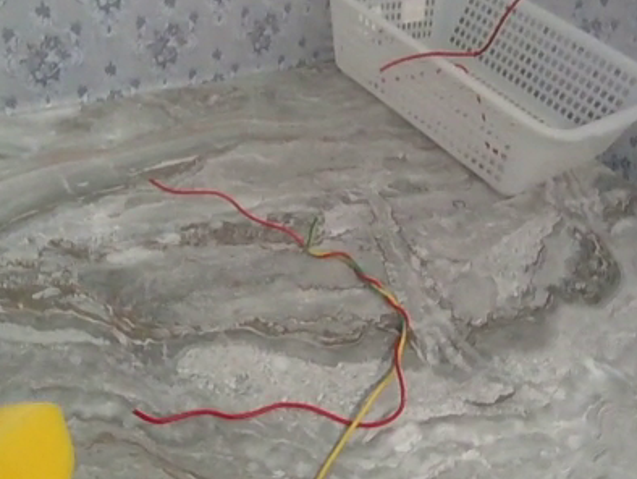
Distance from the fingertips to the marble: 40.1 centimeters.
